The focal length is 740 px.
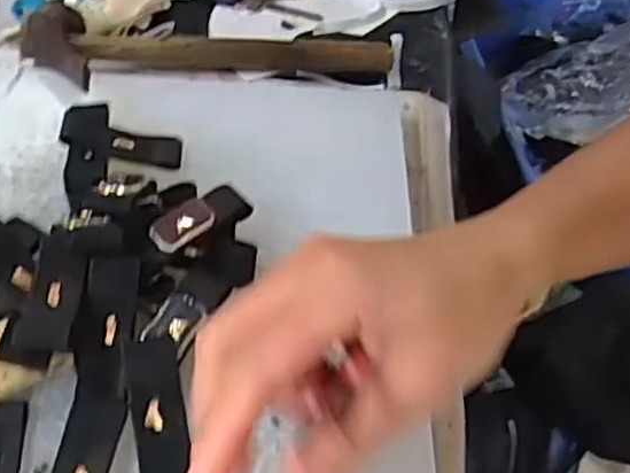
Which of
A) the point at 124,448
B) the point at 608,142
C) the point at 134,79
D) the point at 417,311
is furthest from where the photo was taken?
the point at 134,79

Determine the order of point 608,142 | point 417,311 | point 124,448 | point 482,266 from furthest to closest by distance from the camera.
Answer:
1. point 608,142
2. point 124,448
3. point 482,266
4. point 417,311

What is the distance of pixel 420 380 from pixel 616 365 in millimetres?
258

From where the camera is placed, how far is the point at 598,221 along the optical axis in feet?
1.027

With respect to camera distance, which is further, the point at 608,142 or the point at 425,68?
the point at 425,68

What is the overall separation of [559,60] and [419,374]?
1.857 feet

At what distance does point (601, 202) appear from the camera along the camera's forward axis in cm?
32.0

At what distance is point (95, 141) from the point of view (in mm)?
375

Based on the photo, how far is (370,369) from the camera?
0.234 m

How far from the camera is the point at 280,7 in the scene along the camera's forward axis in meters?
0.557

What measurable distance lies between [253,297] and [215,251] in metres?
0.097

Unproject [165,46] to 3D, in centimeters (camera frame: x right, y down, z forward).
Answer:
(-9.1, -11.7, 44.8)

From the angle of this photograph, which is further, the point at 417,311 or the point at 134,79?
the point at 134,79

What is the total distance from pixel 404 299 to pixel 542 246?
7.9cm

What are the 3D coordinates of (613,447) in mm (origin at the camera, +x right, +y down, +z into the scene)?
(157, 110, 398)

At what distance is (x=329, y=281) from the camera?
0.752 feet

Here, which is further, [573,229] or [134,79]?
[134,79]

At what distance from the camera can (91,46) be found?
436 mm

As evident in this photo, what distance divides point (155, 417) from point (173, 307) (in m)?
0.046

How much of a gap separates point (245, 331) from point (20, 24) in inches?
13.50

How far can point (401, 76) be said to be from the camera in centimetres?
50.8

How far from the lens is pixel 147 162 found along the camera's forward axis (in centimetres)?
38.2

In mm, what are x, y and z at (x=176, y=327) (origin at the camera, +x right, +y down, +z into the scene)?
(-58, 38, 313)
